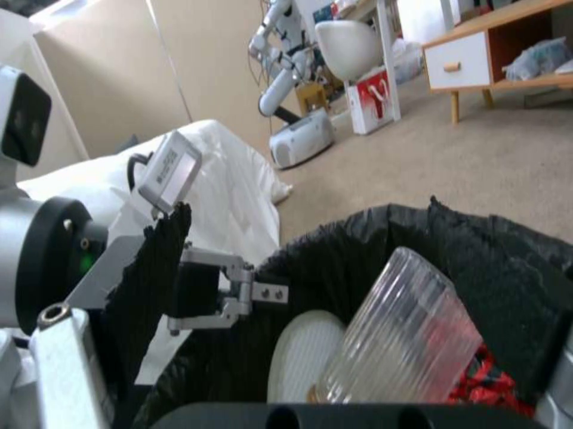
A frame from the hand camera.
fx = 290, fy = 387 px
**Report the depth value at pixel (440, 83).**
1590 mm.

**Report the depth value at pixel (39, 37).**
2953 mm.

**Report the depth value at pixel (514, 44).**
1216 mm.

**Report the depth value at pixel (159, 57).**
3052 mm.

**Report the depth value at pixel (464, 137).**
1406 mm.

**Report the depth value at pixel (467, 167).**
1173 mm.

